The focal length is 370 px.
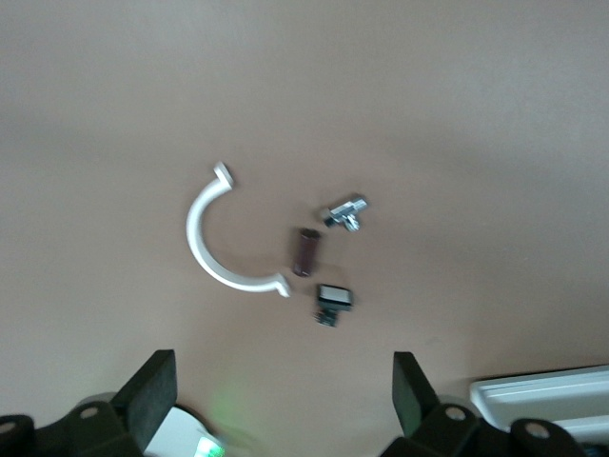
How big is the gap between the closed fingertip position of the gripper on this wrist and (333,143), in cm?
33.9

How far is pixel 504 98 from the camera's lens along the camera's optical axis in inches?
16.86

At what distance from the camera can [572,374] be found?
1.926 feet

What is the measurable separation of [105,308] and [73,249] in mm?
103

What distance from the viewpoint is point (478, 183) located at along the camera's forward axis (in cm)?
47.1

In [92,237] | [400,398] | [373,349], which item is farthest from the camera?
[373,349]

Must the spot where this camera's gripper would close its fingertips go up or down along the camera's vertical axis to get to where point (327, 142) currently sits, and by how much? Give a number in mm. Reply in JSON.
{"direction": "up", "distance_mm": 173}

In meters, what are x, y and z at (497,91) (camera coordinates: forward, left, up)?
(0.425, -0.221, 0.164)

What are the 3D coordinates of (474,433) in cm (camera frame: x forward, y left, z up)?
(9.7, -4.4, -5.3)

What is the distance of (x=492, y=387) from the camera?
23.19 inches

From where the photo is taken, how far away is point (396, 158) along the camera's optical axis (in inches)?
18.07

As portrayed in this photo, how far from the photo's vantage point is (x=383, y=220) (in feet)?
1.619

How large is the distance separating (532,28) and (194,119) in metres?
0.394

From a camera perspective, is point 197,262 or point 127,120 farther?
point 197,262

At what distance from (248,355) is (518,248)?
0.433 m

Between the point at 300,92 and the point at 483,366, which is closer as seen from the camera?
the point at 300,92

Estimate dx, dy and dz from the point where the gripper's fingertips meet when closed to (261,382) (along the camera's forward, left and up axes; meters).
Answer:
(0.451, 0.067, -0.188)

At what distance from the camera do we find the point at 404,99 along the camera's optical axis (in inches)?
16.96

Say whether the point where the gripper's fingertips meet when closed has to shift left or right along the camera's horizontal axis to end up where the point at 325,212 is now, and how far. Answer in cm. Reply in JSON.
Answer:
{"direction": "right", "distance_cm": 3.5}

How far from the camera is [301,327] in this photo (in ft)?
1.863

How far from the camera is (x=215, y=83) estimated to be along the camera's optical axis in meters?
0.427

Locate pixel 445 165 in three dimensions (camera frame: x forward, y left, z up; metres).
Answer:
(0.462, -0.174, 0.085)

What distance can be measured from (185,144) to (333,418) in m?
0.517

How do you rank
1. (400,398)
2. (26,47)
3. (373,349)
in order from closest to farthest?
(400,398) → (26,47) → (373,349)

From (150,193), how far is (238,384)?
34.6cm

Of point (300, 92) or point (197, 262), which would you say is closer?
point (300, 92)

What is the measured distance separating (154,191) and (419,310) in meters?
0.412
